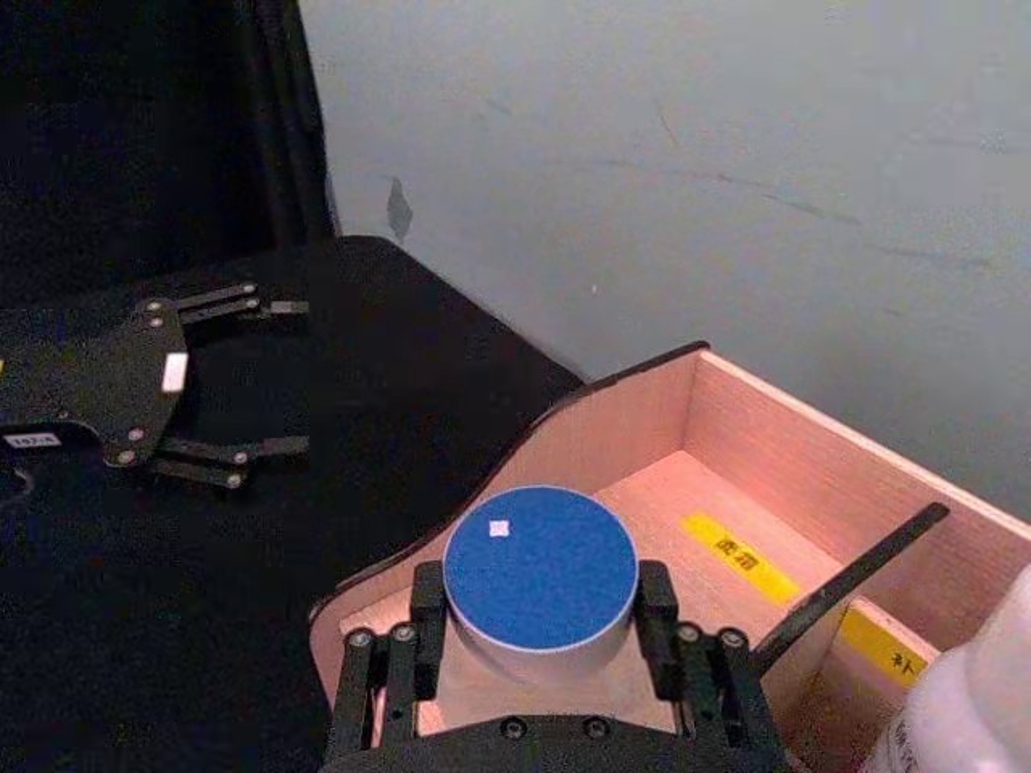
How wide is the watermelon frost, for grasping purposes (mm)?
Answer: 44
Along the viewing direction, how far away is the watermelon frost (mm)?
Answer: 148
